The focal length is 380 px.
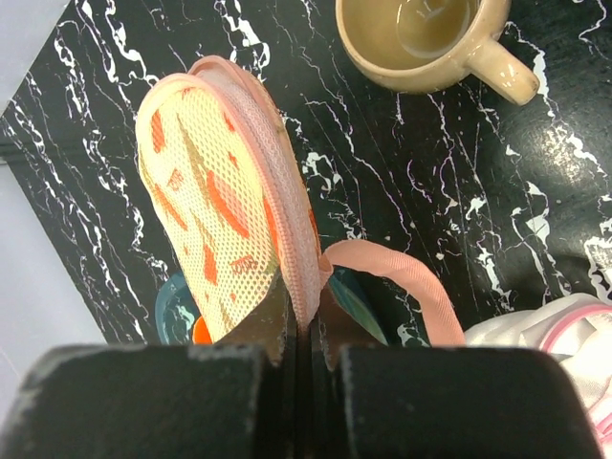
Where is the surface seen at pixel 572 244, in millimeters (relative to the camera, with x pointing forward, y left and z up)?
(280, -199, -8)

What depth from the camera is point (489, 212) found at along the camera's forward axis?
11.86 inches

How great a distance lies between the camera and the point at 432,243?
0.331 metres

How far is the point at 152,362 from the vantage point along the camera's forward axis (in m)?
0.034

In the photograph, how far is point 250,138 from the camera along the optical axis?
0.340 feet

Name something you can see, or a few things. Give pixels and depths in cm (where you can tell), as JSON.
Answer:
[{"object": "beige mug", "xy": [421, 38], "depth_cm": 27.9}, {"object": "pink loop strap", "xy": [416, 280]}]

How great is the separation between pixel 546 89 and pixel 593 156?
0.057 meters

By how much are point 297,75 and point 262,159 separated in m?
0.272

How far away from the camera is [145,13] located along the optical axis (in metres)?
0.402

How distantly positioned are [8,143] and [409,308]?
68.3 cm

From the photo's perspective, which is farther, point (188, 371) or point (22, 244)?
point (22, 244)

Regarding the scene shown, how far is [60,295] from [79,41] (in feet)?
1.464

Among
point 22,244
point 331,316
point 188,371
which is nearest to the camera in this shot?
point 188,371

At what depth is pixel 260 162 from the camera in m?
0.100

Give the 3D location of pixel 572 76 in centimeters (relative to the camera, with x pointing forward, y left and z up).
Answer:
(25.1, -17.8, 10.6)

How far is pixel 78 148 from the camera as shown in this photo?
0.527 m

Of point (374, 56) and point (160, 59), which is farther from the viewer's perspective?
point (160, 59)

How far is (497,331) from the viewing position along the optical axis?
0.287 meters
